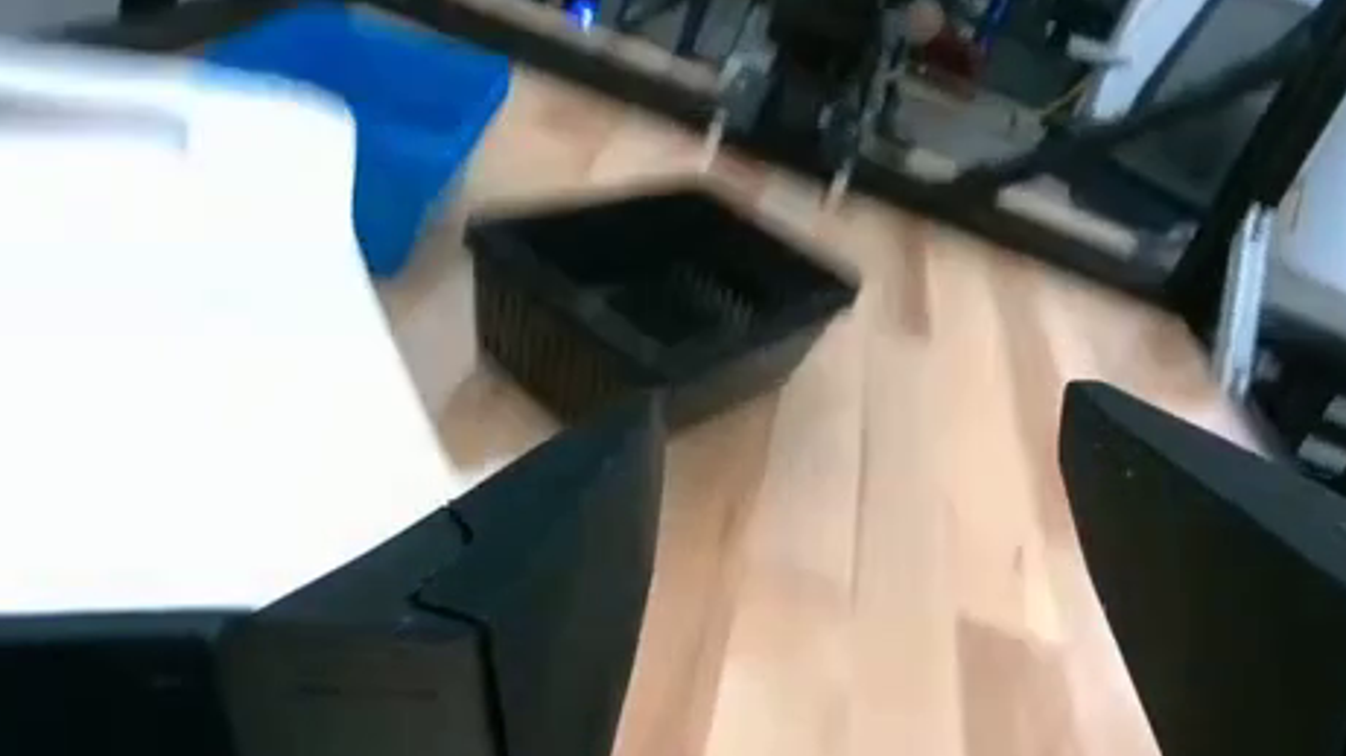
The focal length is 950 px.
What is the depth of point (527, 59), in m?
0.772
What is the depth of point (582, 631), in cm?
7.7
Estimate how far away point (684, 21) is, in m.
3.092
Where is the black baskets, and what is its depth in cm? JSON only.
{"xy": [664, 299], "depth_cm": 49.1}
